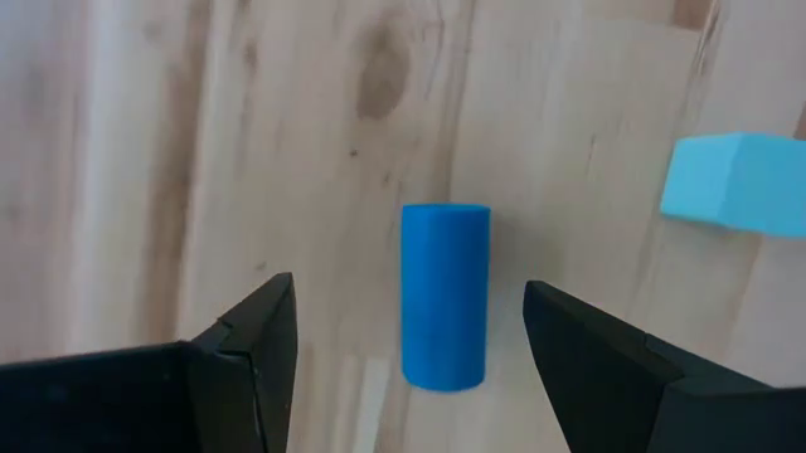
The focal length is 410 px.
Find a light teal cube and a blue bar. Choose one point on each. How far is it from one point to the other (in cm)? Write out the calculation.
Light teal cube: pixel (738, 183), depth ≈ 13.2 cm
Blue bar: pixel (443, 296), depth ≈ 12.9 cm
Difference in the image plane ≈ 10.4 cm
Depth difference = 13.2 - 12.9 = 0.3 cm
Straight-line distance = √(difference in the image plane² + depth difference²) = √(10.4² + 0.3²) = 10.4 cm
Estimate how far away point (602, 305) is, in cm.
16.7
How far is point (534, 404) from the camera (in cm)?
17.3
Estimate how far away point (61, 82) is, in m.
0.155
